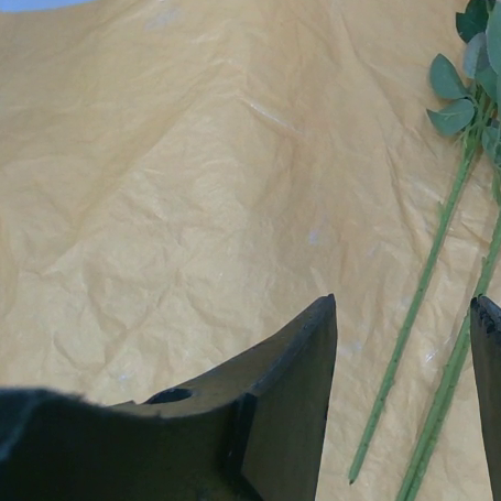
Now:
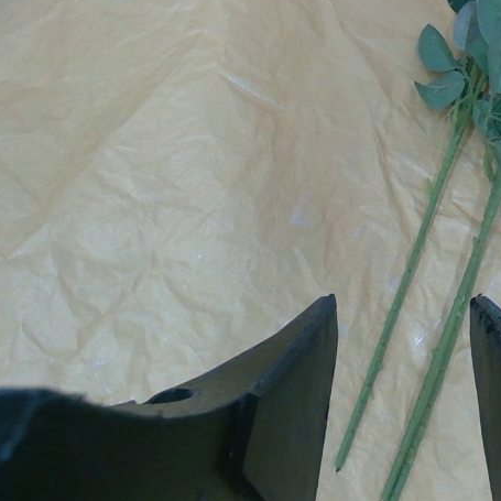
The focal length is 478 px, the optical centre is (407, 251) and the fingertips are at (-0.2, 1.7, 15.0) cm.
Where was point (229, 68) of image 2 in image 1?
[251, 96]
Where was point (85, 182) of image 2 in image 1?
[114, 203]
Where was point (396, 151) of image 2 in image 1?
[409, 174]
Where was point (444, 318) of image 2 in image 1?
[454, 336]
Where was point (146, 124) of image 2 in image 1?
[173, 148]
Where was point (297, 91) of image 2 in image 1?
[315, 117]
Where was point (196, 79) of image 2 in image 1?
[220, 106]
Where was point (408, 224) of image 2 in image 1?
[419, 245]
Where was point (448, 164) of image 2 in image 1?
[458, 187]
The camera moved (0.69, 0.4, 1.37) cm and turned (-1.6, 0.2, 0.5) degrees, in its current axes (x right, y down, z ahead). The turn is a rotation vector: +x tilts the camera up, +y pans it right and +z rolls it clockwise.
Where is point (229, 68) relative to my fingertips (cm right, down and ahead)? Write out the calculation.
Match in image 1: (251, 96)
Lens distortion: small
Without the rotation = (251, 96) rotated by (1.6, -0.2, -0.5) degrees = (246, 82)
Parallax in x = 246 − 229 = 17 px
Pixels from centre = 246 − 407 = -161 px
Depth = (focal length × move right − pixels from centre × move ahead) ÷ parallax = (478 × 0.69 − (-161) × 1.37) ÷ 17 = (329.82 − (-220.57)) ÷ 17 = 550.39 ÷ 17 = 32.4 cm
Right of the camera = (x − centre x) × depth ÷ focal length = (229 − 407) × 32.4 ÷ 478 = -12.1 cm
Down from the camera = (y − centre y) × depth ÷ focal length = (68 − 251) × 32.4 ÷ 478 = -12.4 cm
Offset = (right, down, depth) − fingertips = (-12.1, -12.4, 32.4) − (-0.2, 1.7, 15.0) = (-11.9, -14.1, 17.4) cm
Between the fingers? no
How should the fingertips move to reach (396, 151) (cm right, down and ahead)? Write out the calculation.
Match in image 1: (409, 174)
Lens distortion: small, but the parallax is too slight for a reliable depth
Depth ≈ 33.3 cm
Right of the camera = (x − centre x) × depth ÷ focal length = (396 − 407) × 33.3 ÷ 478 = -0.8 cm
Down from the camera = (y − centre y) × depth ÷ focal length = (151 − 251) × 33.3 ÷ 478 = -7.0 cm
Offset = (right, down, depth) − fingertips = (-0.8, -7.0, 33.3) − (-0.2, 1.7, 15.0) = (-0.6, -8.7, 18.3) cm
Between the fingers? no
